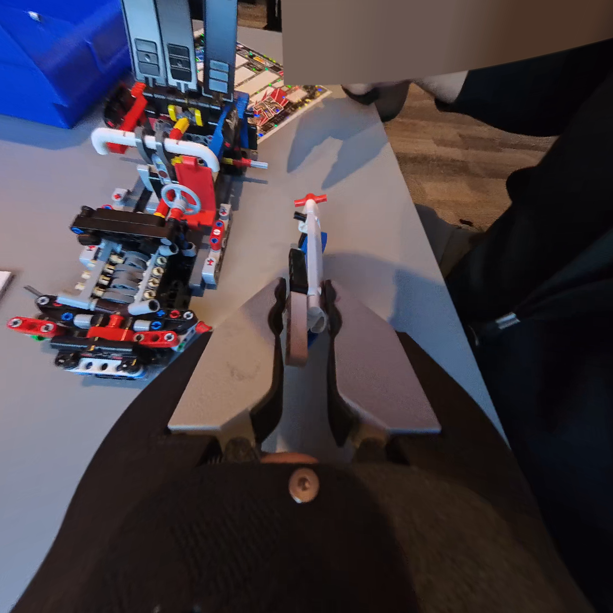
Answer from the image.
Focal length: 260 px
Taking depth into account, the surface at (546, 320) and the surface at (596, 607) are 17 cm apart.
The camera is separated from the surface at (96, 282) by 15 cm.
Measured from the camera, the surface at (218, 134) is 20 cm away.
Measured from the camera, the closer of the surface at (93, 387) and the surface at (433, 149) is the surface at (93, 387).
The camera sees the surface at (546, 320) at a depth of 18 cm.
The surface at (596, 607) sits 15 cm from the camera.
